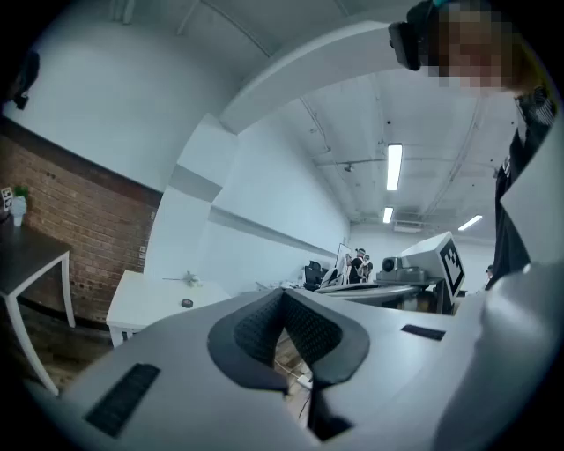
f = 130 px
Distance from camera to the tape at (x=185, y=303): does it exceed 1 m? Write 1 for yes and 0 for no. 0
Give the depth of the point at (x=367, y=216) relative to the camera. 4.39 m
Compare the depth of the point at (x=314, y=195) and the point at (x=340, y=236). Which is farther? the point at (x=340, y=236)
